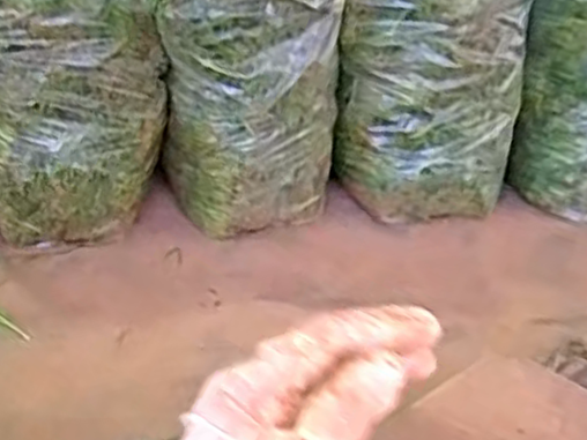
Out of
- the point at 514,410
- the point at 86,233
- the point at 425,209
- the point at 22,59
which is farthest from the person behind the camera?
the point at 425,209

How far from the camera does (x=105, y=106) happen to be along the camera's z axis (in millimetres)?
1350

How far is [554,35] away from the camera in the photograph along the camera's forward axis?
1.487 metres

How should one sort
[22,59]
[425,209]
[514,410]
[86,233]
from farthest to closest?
1. [425,209]
2. [86,233]
3. [22,59]
4. [514,410]

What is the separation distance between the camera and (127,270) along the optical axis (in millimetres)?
1355

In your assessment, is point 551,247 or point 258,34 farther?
point 551,247

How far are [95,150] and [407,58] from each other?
21.48 inches

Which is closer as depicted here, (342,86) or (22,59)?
(22,59)

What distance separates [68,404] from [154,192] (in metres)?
0.569

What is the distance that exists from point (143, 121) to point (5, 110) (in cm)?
23.6

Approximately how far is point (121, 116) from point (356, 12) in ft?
1.400

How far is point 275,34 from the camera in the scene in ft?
4.384

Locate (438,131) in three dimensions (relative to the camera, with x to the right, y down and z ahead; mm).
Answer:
(240, -153, 1490)

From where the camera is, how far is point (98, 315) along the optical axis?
123.2cm

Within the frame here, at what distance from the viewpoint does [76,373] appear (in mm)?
1124

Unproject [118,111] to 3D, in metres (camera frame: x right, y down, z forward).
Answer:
(-0.298, -0.185, 1.360)

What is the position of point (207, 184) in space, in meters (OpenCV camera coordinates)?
(-0.153, -0.063, 1.425)

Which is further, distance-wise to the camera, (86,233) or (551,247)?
(551,247)

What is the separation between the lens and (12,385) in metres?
1.084

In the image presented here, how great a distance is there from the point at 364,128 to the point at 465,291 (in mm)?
333

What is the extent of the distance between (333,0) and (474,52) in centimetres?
26.4

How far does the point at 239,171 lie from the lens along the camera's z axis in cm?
140.1

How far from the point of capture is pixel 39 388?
3.568ft
